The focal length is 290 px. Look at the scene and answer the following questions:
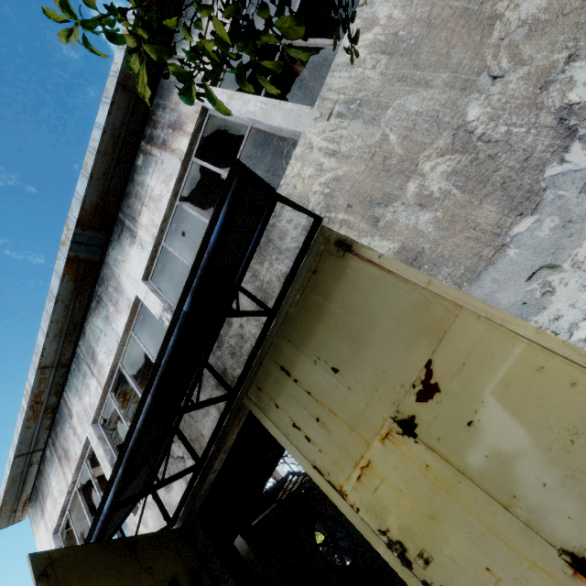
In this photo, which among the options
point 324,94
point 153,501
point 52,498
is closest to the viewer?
point 324,94

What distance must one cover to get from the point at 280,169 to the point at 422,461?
9690mm

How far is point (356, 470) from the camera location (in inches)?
133

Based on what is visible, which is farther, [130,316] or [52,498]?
[52,498]

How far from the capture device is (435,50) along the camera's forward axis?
320 centimetres

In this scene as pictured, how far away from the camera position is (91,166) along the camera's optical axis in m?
6.52

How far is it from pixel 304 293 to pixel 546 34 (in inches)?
135

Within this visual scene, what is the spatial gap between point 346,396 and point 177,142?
18.9 feet

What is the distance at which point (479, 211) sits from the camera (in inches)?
113

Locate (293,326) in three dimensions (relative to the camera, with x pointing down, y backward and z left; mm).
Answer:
(457, -4004, -6)

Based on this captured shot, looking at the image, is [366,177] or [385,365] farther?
[366,177]

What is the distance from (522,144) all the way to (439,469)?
3.20m

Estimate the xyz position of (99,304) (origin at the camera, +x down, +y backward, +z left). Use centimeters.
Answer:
(29, -749, 495)

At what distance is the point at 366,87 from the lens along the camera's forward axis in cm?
363

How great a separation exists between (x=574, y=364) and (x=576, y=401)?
0.29 meters

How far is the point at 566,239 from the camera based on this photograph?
2496mm

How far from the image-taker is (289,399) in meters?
3.96

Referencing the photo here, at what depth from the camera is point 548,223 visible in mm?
2566

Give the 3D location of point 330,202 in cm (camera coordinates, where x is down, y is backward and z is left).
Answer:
(-118, -383, -48)

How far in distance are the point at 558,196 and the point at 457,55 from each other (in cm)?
183

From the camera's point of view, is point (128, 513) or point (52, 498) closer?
point (128, 513)

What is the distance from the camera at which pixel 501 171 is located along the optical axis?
9.15ft

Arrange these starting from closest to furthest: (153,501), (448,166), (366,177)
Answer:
(448,166) < (366,177) < (153,501)
